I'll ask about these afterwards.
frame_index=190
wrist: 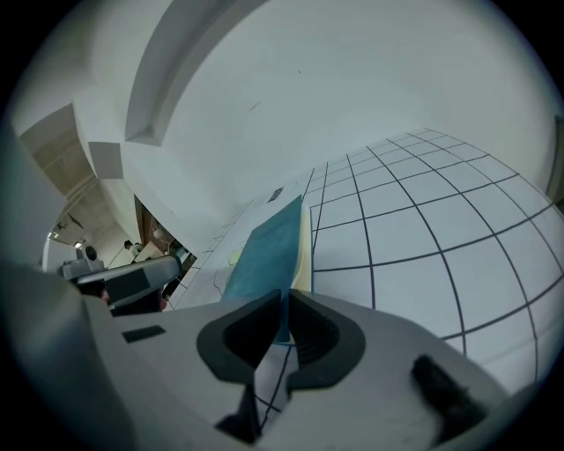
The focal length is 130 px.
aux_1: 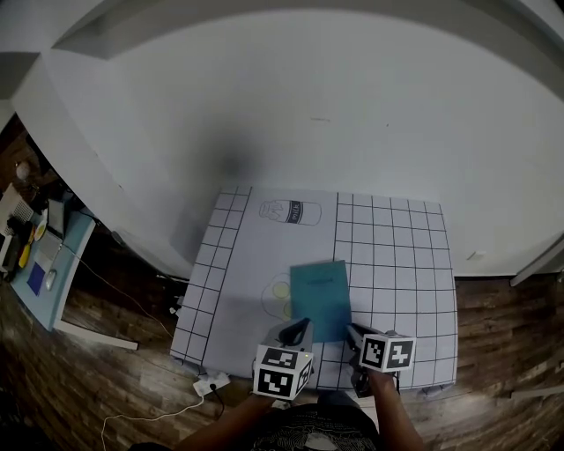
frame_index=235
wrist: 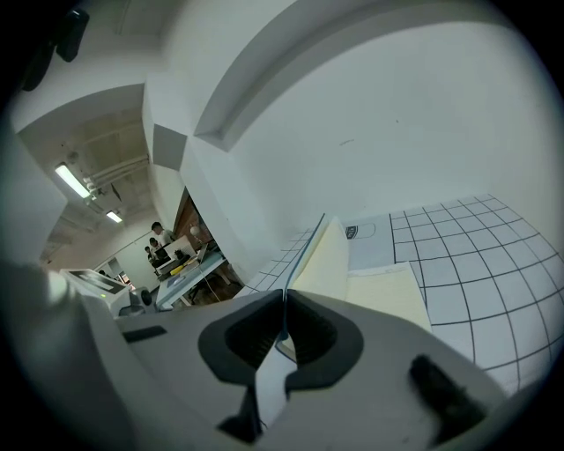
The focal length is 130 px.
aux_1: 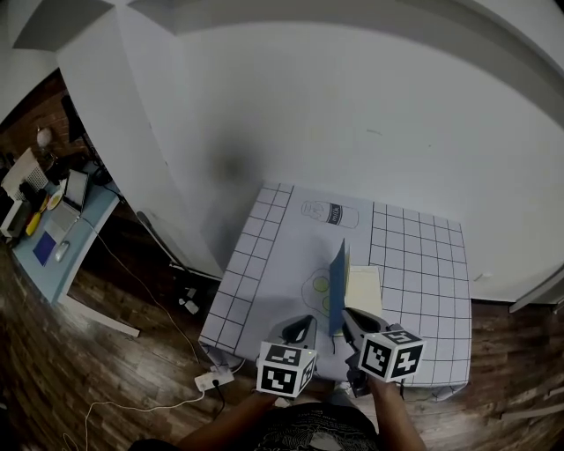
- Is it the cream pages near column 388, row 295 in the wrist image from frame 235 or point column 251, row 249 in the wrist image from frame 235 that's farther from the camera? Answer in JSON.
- {"result": "point column 251, row 249 in the wrist image from frame 235"}
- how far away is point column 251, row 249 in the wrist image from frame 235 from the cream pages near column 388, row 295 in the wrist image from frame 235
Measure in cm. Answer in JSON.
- {"result_cm": 66.1}
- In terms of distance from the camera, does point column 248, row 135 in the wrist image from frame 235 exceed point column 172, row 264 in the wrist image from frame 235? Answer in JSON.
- {"result": false}
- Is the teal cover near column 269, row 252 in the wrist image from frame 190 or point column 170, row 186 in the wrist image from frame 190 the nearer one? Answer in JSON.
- {"result": "teal cover near column 269, row 252 in the wrist image from frame 190"}
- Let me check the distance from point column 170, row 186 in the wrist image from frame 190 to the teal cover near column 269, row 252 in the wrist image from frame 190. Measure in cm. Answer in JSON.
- {"result_cm": 76.4}
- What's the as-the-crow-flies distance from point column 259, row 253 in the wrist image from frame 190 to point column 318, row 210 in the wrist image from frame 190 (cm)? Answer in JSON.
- {"result_cm": 12.6}
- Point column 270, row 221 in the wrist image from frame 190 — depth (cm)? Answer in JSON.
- {"result_cm": 25.4}
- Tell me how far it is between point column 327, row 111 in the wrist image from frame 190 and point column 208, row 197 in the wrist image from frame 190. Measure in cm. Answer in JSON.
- {"result_cm": 71.7}
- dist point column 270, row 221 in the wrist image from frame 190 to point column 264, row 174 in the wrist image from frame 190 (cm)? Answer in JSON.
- {"result_cm": 33.3}
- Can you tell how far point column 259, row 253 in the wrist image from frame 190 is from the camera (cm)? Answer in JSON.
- {"result_cm": 19.2}
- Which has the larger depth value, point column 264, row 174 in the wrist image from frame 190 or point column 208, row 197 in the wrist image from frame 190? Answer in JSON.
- {"result": "point column 208, row 197 in the wrist image from frame 190"}
